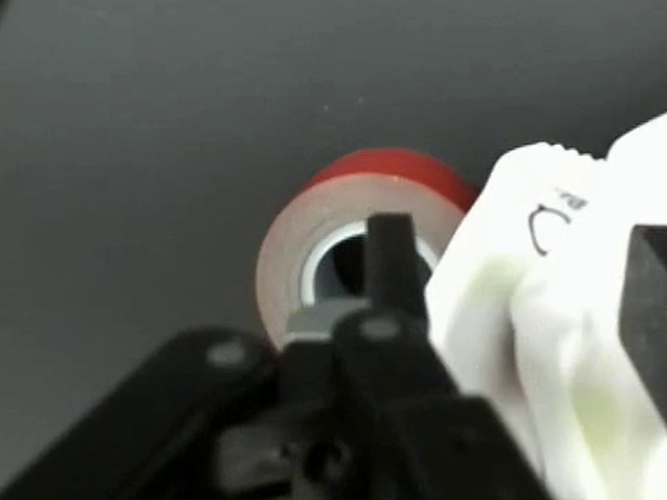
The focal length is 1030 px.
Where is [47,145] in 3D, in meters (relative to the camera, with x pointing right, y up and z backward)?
(-0.070, 0.026, -0.252)

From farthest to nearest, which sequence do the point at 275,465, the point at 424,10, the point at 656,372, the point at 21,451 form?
1. the point at 21,451
2. the point at 424,10
3. the point at 656,372
4. the point at 275,465

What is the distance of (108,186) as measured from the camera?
0.829 ft

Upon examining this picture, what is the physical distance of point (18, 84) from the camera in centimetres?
24.9

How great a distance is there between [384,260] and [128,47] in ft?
0.383

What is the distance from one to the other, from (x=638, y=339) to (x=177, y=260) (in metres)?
0.126

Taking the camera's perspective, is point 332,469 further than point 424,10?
No

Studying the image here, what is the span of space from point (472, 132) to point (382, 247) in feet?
0.281

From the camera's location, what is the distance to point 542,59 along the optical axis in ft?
0.730

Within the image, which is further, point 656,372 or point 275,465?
point 656,372

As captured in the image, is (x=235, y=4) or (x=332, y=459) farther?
(x=235, y=4)

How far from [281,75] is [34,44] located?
0.061 metres

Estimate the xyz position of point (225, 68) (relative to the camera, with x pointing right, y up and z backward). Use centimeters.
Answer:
(-2.5, 4.2, -23.7)

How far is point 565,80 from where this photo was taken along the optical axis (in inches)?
8.79

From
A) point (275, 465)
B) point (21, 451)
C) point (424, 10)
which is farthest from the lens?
point (21, 451)

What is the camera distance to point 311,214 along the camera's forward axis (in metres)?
0.219

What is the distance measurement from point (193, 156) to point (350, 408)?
0.141 meters

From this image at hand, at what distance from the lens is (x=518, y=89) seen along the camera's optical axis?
226mm

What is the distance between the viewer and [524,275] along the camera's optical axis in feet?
0.630

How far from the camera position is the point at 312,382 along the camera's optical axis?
125 mm

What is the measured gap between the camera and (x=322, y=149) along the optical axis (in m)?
0.239

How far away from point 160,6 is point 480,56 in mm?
75

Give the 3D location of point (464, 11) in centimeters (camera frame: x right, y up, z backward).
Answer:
(2.9, 5.2, -22.3)
